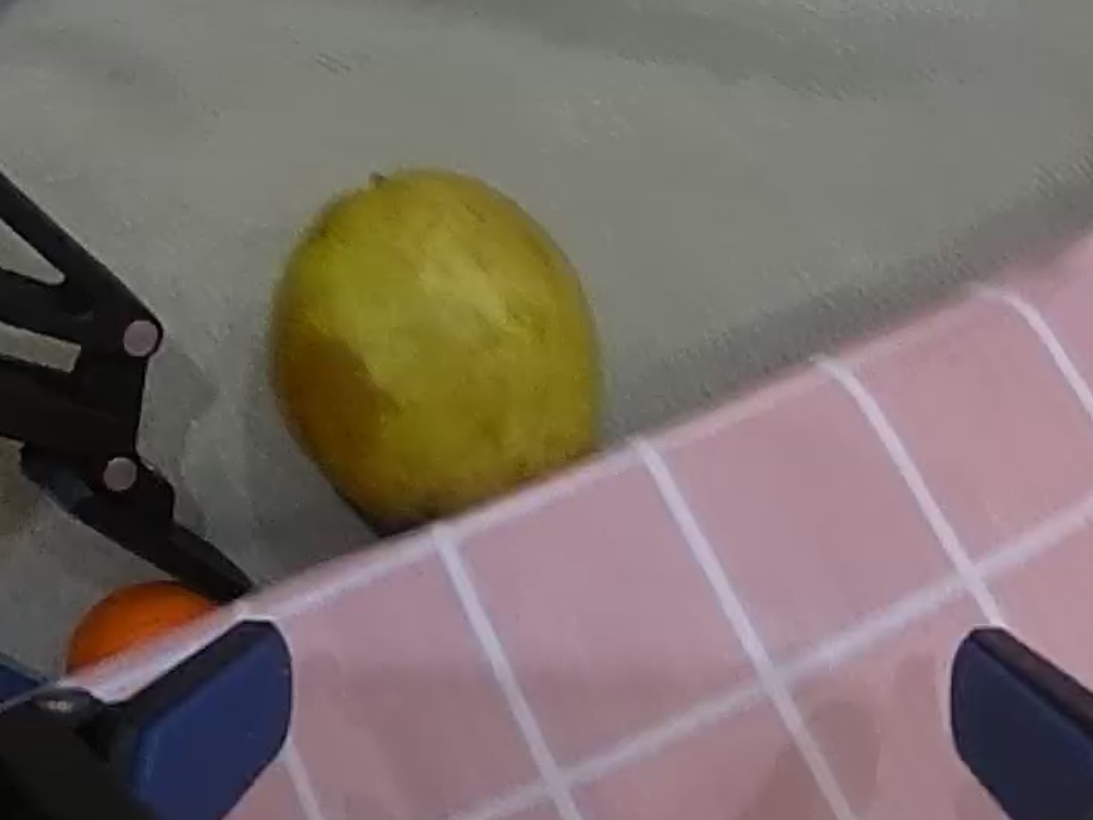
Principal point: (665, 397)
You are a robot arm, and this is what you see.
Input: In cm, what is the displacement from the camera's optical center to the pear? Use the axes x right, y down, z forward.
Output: -3.4, -0.4, 20.3
